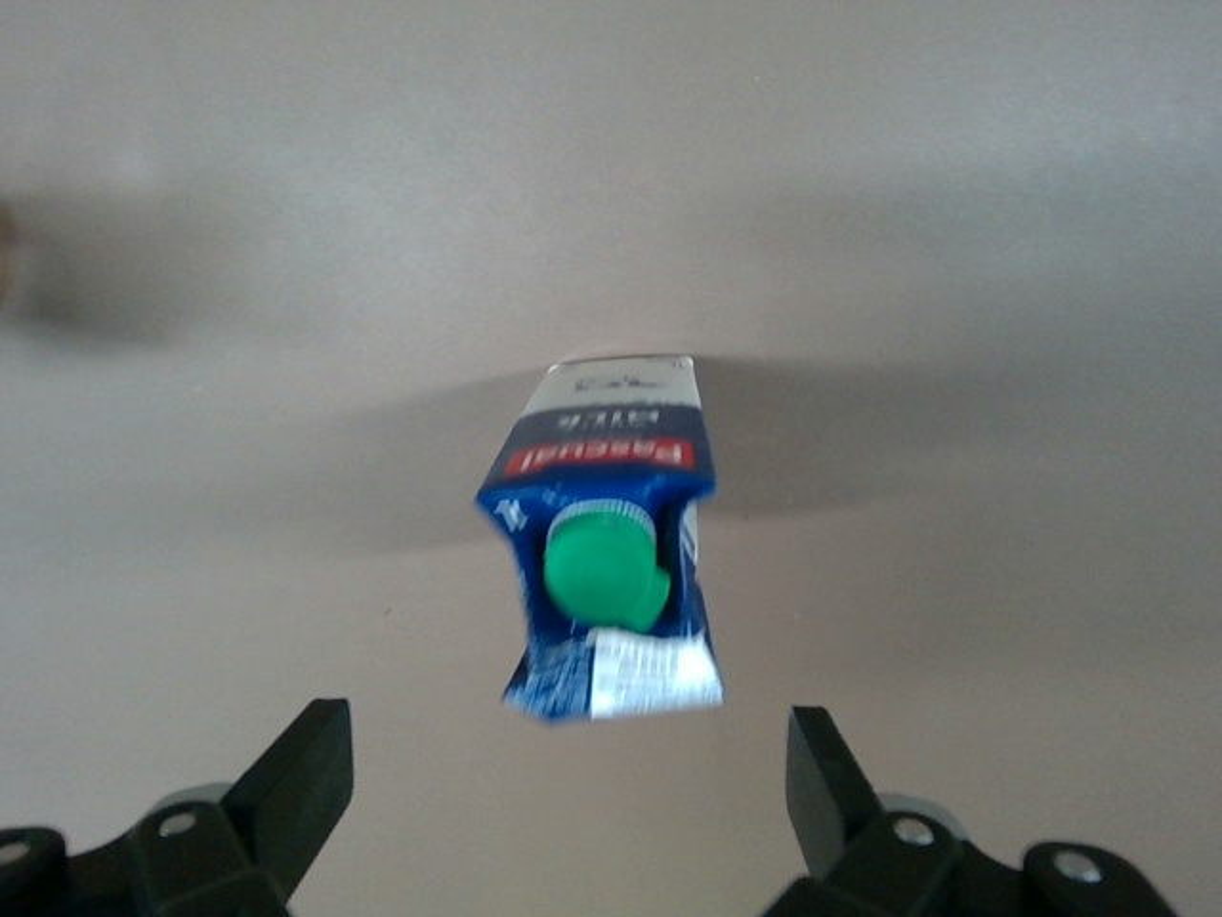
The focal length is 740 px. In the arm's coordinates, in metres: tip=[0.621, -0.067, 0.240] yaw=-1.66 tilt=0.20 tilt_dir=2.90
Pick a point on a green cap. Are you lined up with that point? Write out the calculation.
Green cap: pixel (604, 581)
Where the gripper would land: (585, 638)
Offset right in the picture ≈ 0.005 m
Offset up in the picture ≈ 0.021 m
Picture right, in the arm's axes = (cos(yaw), sin(yaw)) = (cos(-1.66), sin(-1.66)) = (-0.089, -0.996)
Picture up, in the arm's axes = (-sin(yaw), cos(yaw)) = (0.996, -0.089)
Move = offset right × picture right + offset up × picture up = 0.005 × (-0.089, -0.996) + 0.021 × (0.996, -0.089) = (0.020, -0.007) m
Goal = tip + move = (0.621, -0.067) + (0.020, -0.007) = (0.641, -0.074) m
Distance to move = √(0.020² + (-0.007)²) = 0.021 m
Lined up (within 0.02 m)? 0.021 ≥ 0.02, so no
